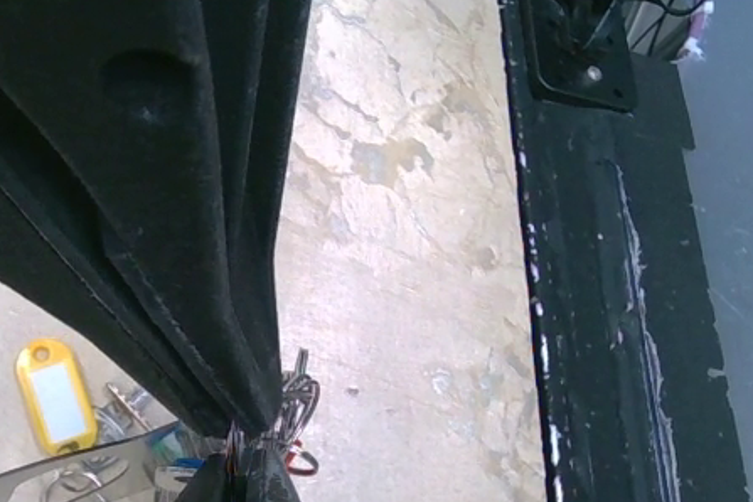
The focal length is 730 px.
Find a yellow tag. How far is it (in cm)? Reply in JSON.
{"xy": [48, 371], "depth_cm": 28.2}
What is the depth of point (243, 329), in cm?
10.7
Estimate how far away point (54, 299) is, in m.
0.089
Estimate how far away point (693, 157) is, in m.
0.439
